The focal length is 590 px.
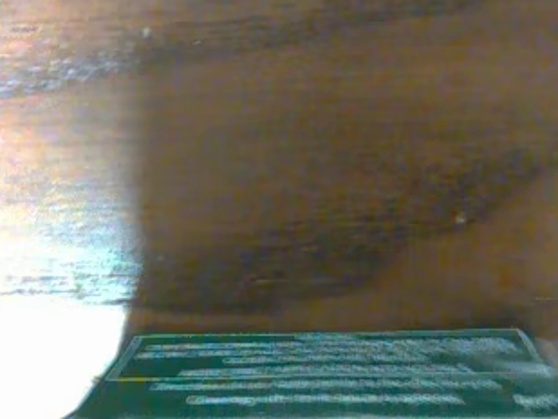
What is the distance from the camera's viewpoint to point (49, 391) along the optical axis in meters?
0.099

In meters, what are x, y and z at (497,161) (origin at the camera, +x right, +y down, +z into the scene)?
(0.032, -0.007, 0.082)

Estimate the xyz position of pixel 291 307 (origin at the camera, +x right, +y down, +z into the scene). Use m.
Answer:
(0.002, 0.015, 0.091)

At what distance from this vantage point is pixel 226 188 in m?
0.088

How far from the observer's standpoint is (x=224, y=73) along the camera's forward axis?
8.4 cm

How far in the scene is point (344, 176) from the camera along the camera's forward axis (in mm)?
85

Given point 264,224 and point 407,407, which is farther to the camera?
point 264,224

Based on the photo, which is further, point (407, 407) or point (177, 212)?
point (177, 212)

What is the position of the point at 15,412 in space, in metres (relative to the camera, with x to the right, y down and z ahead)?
(-0.043, 0.034, 0.101)

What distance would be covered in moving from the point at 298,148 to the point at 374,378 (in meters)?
0.034

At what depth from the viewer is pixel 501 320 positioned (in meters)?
0.088

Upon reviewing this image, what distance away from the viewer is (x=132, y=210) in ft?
0.298

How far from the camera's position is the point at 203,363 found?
0.274 feet

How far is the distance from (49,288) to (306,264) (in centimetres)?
4.0

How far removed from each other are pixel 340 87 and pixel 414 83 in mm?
10

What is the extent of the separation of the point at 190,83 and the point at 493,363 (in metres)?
0.057

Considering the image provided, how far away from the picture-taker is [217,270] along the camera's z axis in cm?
9.1

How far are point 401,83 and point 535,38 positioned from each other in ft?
0.063

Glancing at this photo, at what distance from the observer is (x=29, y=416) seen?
101 mm

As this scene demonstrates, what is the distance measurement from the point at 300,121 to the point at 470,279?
35 millimetres
